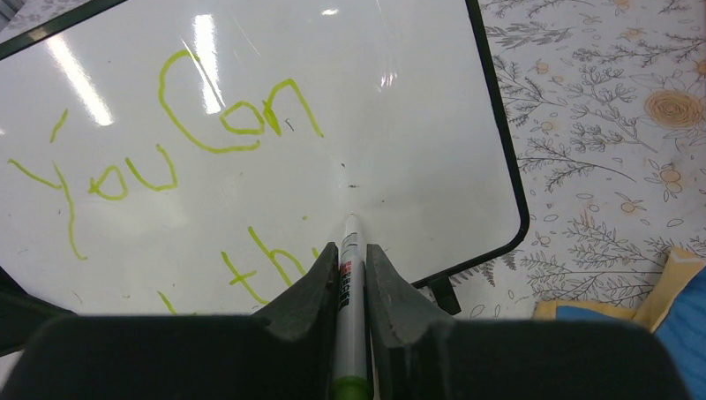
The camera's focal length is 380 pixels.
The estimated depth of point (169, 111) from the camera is 7.5 inches.
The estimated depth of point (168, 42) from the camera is 7.1 inches.
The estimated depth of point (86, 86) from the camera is 7.2 inches.
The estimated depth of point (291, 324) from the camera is 2.9 inches.
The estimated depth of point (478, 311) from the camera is 10.2 inches.
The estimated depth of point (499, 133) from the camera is 8.3 inches.
